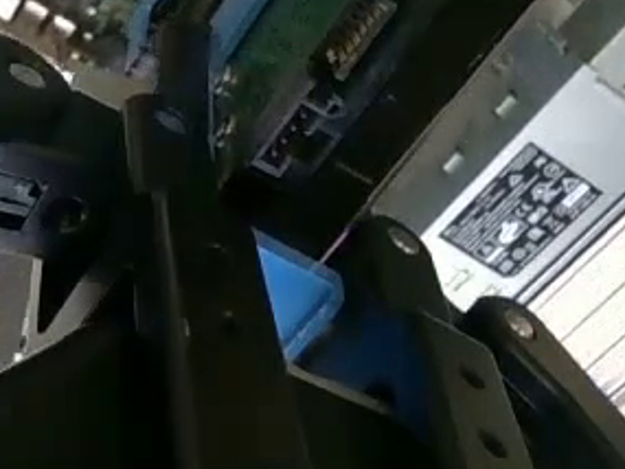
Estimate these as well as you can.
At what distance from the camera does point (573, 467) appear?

about 10.6 cm

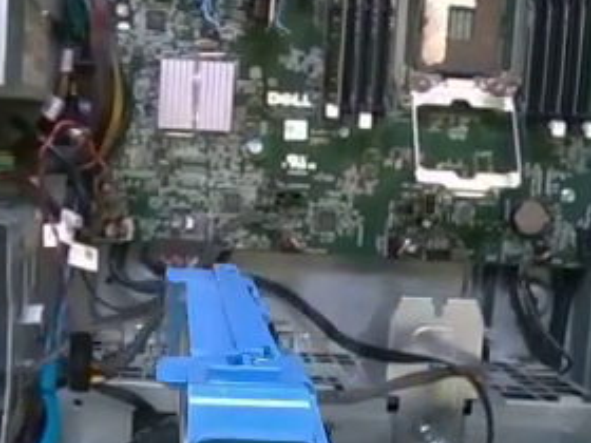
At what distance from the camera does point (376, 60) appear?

about 50.4 cm

